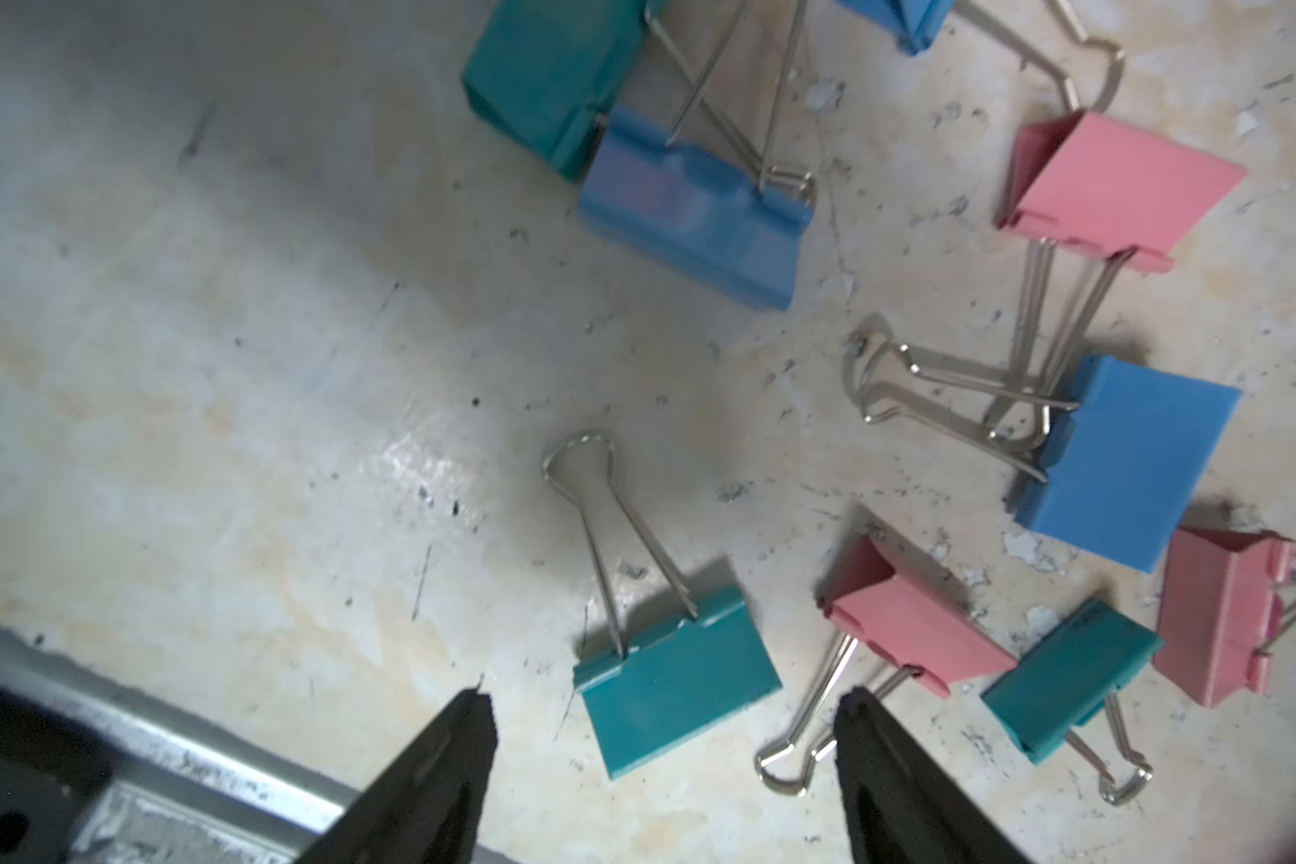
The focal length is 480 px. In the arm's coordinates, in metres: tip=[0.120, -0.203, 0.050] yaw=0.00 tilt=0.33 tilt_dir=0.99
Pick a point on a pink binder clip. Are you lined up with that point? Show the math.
Pink binder clip: at (1223, 619)
Going straight down, the gripper lands at: (645, 595)
Error right in the image ≈ 0.181 m
Error up in the image ≈ -0.015 m
Image right, in the arm's axes = (cos(yaw), sin(yaw)) = (cos(0.00), sin(0.00)) = (1.000, 0.000)
Image up, in the arm's axes = (-sin(yaw), cos(yaw)) = (0.000, 1.000)
Move = error right × image right + error up × image up = 0.181 × (1.000, 0.000) + (-0.015) × (0.000, 1.000) = (0.181, -0.015) m
New position = tip + move = (0.120, -0.203) + (0.181, -0.015) = (0.301, -0.218) m
Distance to move = √(0.181² + (-0.015)²) = 0.182 m
Lined up (within 0.02 m)? 0.182 ≥ 0.02, so no
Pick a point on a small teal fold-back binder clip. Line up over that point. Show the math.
Small teal fold-back binder clip: at (692, 671)
Going straight down, the gripper lands at: (645, 595)
Error right in the image ≈ 0.011 m
Error up in the image ≈ -0.015 m
Image right, in the arm's axes = (cos(yaw), sin(yaw)) = (cos(0.00), sin(0.00)) = (1.000, 0.000)
Image up, in the arm's axes = (-sin(yaw), cos(yaw)) = (0.000, 1.000)
Move = error right × image right + error up × image up = 0.011 × (1.000, 0.000) + (-0.015) × (0.000, 1.000) = (0.011, -0.015) m
New position = tip + move = (0.120, -0.203) + (0.011, -0.015) = (0.131, -0.218) m
Distance to move = √(0.011² + (-0.015)²) = 0.019 m
Lined up already (within 0.02 m)? 0.019 < 0.02, so yes
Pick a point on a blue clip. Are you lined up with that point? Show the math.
Blue clip: at (1126, 454)
Going straight down, the gripper lands at: (645, 595)
Error right in the image ≈ 0.134 m
Error up in the image ≈ 0.037 m
Image right, in the arm's axes = (cos(yaw), sin(yaw)) = (cos(0.00), sin(0.00)) = (1.000, 0.000)
Image up, in the arm's axes = (-sin(yaw), cos(yaw)) = (0.000, 1.000)
Move = error right × image right + error up × image up = 0.134 × (1.000, 0.000) + 0.037 × (0.000, 1.000) = (0.134, 0.037) m
New position = tip + move = (0.120, -0.203) + (0.134, 0.037) = (0.254, -0.166) m
Distance to move = √(0.134² + 0.037²) = 0.139 m
Lined up (within 0.02 m)? 0.139 ≥ 0.02, so no
